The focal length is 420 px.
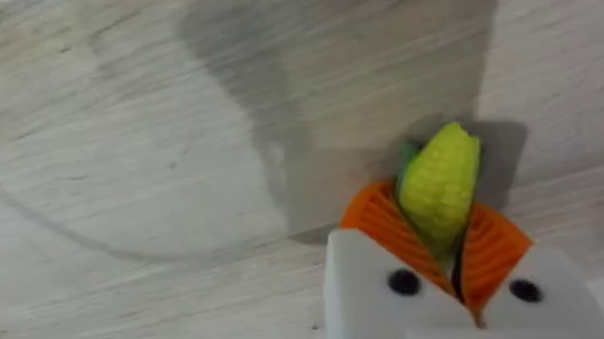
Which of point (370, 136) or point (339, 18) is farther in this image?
point (370, 136)

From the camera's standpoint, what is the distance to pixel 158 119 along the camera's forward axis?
0.178 metres

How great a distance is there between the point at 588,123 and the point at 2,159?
0.256m

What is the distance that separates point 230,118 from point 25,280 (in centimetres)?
15.4

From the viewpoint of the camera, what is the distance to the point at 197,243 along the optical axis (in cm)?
21.5

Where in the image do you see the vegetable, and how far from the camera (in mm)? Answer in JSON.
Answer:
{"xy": [441, 184], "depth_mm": 178}

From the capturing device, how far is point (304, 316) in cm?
24.8

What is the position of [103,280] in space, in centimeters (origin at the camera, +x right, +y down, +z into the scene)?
(-10.8, 6.0, 23.0)

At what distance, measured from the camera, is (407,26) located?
6.15 inches

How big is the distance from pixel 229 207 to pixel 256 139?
0.134ft

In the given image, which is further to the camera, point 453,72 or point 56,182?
point 56,182

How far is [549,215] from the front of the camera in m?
0.205

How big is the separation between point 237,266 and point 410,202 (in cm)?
10.0

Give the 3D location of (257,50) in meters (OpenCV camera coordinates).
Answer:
(-0.017, -0.045, 0.161)

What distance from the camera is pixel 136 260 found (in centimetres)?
22.2

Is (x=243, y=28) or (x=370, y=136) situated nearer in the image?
(x=243, y=28)

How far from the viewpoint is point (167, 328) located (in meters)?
0.253

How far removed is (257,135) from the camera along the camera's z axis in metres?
0.181
